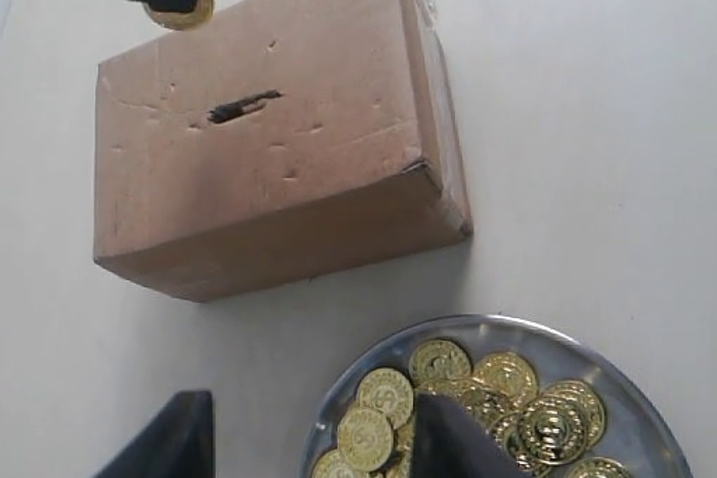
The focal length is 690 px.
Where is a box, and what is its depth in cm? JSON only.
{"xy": [279, 146], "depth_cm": 35.0}
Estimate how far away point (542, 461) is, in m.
0.348
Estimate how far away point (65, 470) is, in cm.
49.2
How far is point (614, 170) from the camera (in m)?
0.377
